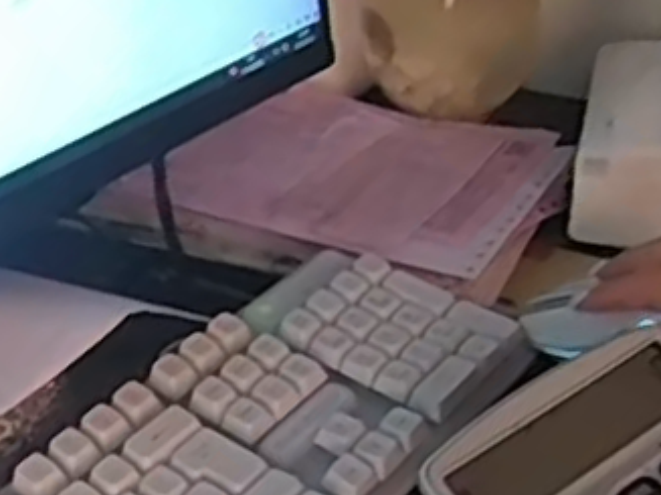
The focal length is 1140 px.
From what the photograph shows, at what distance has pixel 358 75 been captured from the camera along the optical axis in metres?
0.77

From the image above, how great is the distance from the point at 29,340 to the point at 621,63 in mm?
406

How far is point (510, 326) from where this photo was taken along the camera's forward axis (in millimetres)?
554

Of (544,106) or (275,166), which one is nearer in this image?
(275,166)

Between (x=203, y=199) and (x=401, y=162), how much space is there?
0.12 metres

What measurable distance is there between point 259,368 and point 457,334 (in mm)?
97

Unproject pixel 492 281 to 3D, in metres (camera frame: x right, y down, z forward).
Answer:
(0.084, 0.019, 0.605)

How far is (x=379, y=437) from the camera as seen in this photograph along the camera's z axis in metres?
0.49

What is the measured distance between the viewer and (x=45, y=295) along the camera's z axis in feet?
1.78

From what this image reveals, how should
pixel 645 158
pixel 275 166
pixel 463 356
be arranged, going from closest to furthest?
pixel 463 356 → pixel 645 158 → pixel 275 166

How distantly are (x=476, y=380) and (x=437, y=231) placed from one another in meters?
0.12

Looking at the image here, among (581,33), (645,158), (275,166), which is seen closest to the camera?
(645,158)

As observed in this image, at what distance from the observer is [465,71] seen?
0.82 meters

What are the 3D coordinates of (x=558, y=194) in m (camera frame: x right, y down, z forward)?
(0.130, -0.029, 0.667)

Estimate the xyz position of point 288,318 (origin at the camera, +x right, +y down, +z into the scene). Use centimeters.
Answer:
(-2.1, 3.4, 55.2)

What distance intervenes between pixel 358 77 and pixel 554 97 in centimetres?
14.3

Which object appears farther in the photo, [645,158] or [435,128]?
[435,128]

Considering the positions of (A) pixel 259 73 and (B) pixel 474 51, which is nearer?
(A) pixel 259 73

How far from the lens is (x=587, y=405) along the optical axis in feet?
1.55

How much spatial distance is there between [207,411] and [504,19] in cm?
39.4

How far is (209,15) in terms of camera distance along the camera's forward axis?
601mm

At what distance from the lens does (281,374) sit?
1.707ft

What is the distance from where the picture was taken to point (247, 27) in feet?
2.02
